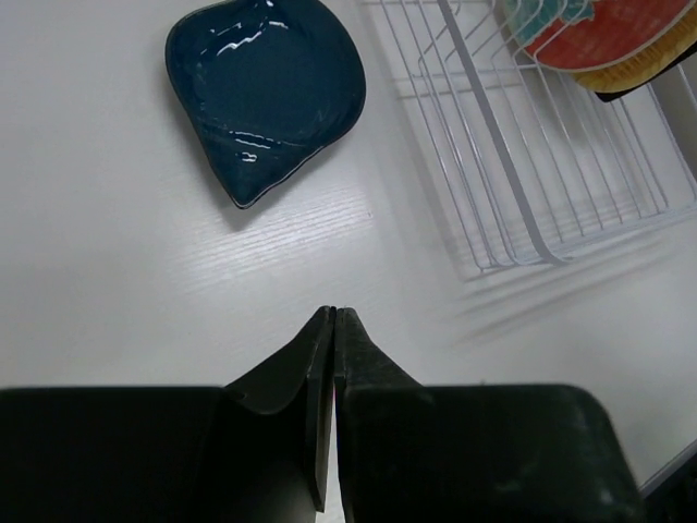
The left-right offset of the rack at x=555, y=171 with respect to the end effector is 0.23 m right.
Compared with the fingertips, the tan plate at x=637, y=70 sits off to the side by 0.28 m right.
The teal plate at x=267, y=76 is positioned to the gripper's left.
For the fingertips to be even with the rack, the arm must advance 0.29 m.
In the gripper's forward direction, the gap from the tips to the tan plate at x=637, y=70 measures 0.32 m.
